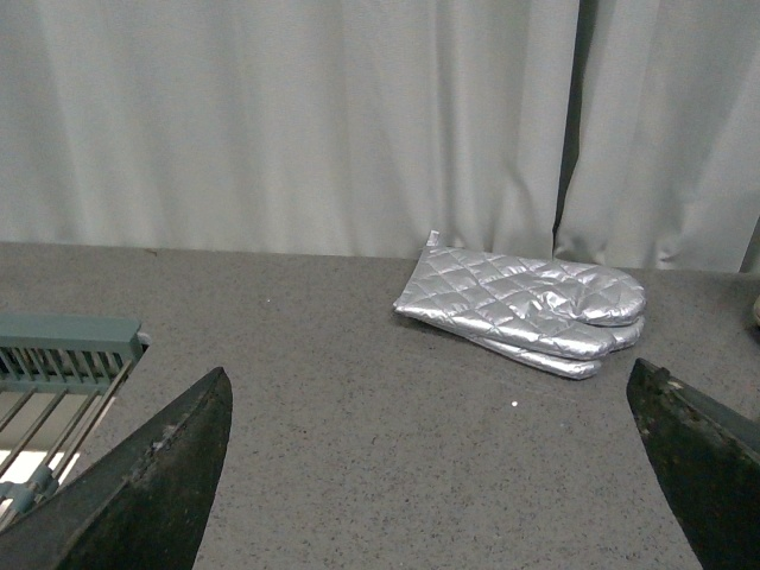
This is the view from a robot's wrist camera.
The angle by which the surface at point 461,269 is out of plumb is 86 deg.
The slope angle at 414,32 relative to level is 89 deg.
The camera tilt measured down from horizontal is 33 deg.
